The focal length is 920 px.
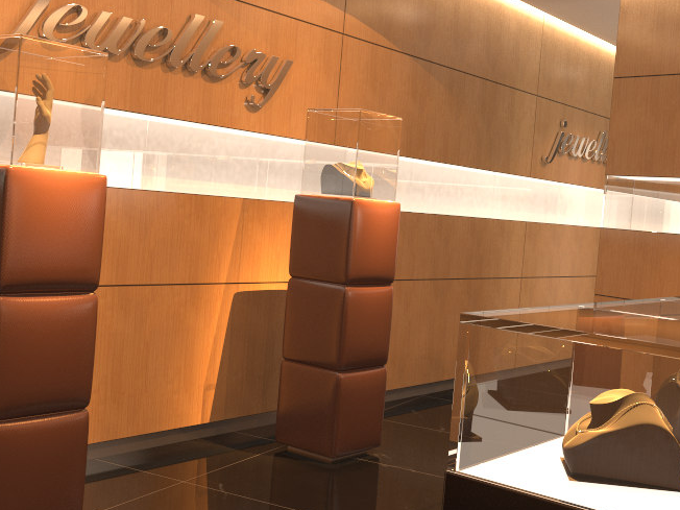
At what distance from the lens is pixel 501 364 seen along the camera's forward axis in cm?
209

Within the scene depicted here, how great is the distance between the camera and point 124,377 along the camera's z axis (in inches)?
199

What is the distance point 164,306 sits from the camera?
205 inches

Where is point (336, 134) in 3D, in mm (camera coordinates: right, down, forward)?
(-20, -690, 5260)

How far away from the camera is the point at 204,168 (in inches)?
211

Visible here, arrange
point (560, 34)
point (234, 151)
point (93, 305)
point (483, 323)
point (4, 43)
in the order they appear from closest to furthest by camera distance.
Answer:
point (483, 323)
point (4, 43)
point (93, 305)
point (234, 151)
point (560, 34)

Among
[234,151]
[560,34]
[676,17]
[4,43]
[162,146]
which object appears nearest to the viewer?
[4,43]

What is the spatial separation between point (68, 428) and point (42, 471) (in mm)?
194

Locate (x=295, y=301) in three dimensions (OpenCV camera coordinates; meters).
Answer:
(-0.26, 0.27, 5.39)

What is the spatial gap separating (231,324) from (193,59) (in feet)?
5.20

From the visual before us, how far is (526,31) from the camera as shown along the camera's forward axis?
804 cm

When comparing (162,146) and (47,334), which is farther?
(162,146)

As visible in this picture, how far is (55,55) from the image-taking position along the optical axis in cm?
367

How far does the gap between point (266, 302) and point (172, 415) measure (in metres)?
0.93

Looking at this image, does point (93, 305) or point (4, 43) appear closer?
point (4, 43)

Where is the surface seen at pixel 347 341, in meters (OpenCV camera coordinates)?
(0.05, 0.48, 5.20)

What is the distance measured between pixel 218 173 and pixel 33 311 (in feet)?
6.42

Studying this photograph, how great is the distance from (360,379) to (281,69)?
6.39 ft

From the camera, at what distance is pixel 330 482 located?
4896 millimetres

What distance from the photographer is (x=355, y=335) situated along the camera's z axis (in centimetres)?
523

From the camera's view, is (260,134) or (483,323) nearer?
(483,323)

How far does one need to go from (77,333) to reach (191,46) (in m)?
2.02

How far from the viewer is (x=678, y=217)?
6.51m
